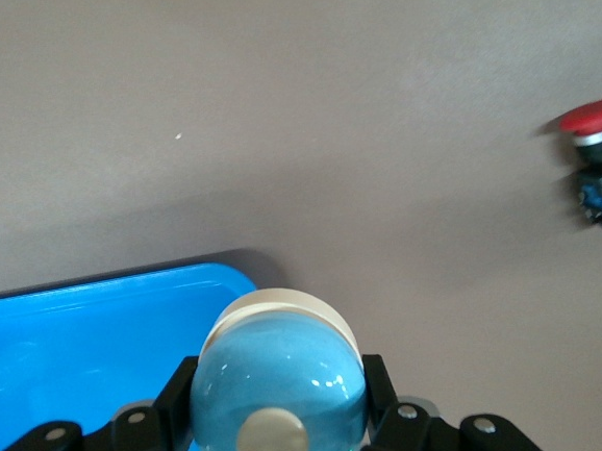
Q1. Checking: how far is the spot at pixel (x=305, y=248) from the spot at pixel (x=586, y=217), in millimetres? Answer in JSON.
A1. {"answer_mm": 196}

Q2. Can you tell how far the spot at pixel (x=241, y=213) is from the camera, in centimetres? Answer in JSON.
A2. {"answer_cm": 30.0}

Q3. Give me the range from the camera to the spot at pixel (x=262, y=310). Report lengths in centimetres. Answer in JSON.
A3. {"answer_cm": 13.7}

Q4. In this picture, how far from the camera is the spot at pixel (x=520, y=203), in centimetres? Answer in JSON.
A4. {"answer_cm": 27.5}

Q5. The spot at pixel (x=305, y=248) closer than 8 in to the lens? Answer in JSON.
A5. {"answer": false}

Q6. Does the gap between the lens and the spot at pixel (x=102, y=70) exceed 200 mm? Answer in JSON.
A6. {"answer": true}

